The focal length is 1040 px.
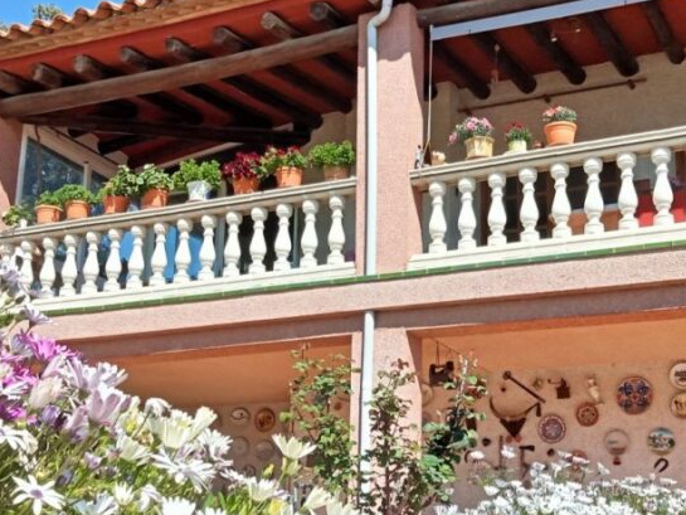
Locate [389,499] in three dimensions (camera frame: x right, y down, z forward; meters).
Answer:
(0.26, 1.36, 5.76)

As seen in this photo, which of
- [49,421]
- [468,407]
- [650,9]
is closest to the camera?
[49,421]

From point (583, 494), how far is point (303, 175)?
546cm

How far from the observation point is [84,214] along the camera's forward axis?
951 cm

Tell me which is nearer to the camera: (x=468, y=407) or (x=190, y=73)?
(x=468, y=407)

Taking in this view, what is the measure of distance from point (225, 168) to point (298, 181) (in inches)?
40.4

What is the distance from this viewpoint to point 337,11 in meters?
8.60

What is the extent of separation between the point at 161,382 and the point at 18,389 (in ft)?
27.1

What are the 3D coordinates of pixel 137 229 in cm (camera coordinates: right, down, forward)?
(-173, -23, 884)

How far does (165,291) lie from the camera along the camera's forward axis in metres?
8.50

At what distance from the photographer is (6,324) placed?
2.47 metres

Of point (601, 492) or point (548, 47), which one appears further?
point (548, 47)

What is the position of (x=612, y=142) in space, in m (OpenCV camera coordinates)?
(1.89, -0.80, 7.33)

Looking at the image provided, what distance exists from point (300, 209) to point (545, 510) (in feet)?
14.7

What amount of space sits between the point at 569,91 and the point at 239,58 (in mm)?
3228

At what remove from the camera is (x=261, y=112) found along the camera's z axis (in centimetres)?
1087

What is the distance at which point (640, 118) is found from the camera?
968cm

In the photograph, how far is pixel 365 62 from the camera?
26.8 ft

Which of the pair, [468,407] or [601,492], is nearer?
[601,492]

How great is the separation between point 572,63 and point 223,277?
3926 mm

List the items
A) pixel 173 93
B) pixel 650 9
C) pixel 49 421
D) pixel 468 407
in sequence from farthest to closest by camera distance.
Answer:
pixel 173 93 > pixel 650 9 > pixel 468 407 > pixel 49 421

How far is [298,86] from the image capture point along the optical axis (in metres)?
10.0

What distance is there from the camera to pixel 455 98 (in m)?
10.3
